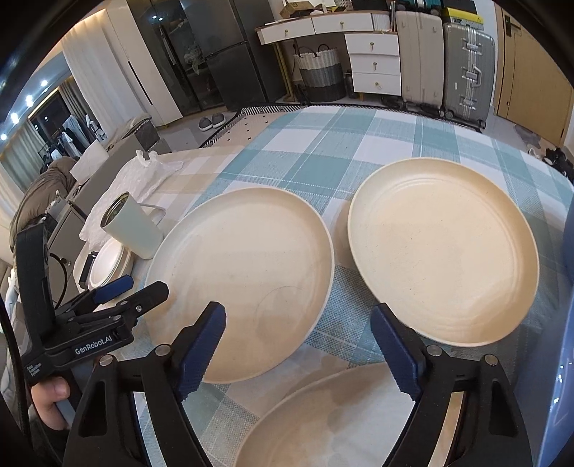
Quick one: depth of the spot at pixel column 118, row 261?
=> The distance between the lens and the spot at pixel column 118, row 261 is 33.2 cm.
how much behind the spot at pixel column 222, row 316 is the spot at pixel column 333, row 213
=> Relative to the camera, the spot at pixel column 333, row 213 is deeper than the spot at pixel column 222, row 316 by 13.2 cm.
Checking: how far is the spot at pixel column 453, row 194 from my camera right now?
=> The distance between the lens and the spot at pixel column 453, row 194 is 20.2 cm.
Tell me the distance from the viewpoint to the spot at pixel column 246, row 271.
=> The distance from the camera to the spot at pixel column 246, row 271 is 21.5 cm.
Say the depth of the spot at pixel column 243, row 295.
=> The spot at pixel column 243, row 295 is at a depth of 20.2 cm.
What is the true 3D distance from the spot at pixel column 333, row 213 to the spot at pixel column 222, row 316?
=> Measured in 3D, the distance from the spot at pixel column 333, row 213 to the spot at pixel column 222, row 316 is 17.0 cm.
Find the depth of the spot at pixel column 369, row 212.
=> The distance from the camera to the spot at pixel column 369, row 212 is 20.8 cm.
